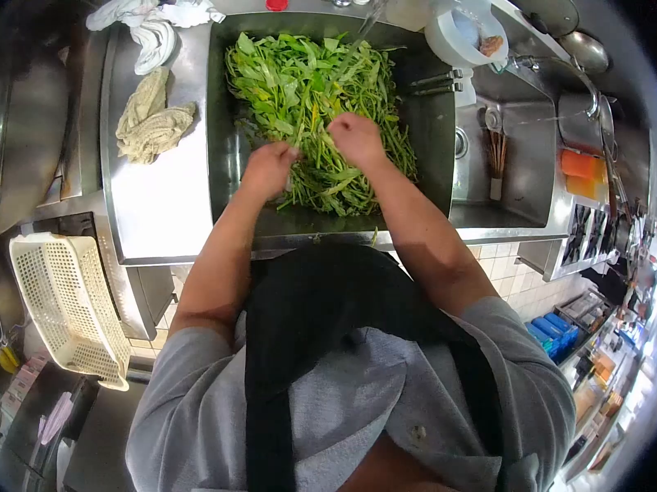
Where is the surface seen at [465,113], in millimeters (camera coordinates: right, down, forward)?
(529, -496, 761)

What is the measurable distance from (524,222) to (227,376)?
3.927 feet

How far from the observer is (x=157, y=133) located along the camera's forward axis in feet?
1.05

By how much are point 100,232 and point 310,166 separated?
0.55 m

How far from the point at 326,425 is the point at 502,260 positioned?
7.021ft

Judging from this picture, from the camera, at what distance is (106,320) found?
38.5 cm

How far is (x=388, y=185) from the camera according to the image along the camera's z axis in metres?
0.38

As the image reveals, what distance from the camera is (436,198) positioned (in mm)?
568

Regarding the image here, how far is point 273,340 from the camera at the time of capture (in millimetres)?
218

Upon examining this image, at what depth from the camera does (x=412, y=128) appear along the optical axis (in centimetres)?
64.0

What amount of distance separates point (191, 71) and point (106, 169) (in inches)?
10.11

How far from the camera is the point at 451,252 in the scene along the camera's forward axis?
1.046 ft

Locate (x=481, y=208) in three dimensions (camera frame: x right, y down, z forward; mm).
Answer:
(630, -152, 890)

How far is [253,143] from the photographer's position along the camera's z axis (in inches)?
26.81

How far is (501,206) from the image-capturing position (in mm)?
868

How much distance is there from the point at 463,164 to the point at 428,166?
37.2cm

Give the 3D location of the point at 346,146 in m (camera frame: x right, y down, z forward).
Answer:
(0.031, -0.166, 0.400)

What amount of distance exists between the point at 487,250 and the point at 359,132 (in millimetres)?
1741
